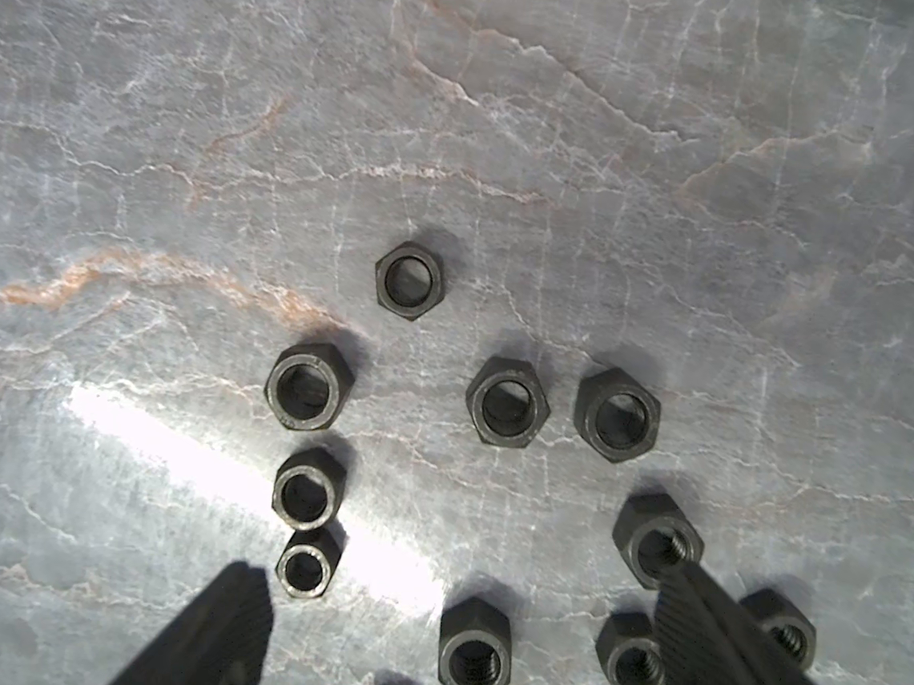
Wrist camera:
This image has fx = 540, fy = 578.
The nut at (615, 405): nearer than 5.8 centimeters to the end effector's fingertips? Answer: no
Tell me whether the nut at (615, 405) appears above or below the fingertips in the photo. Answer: above
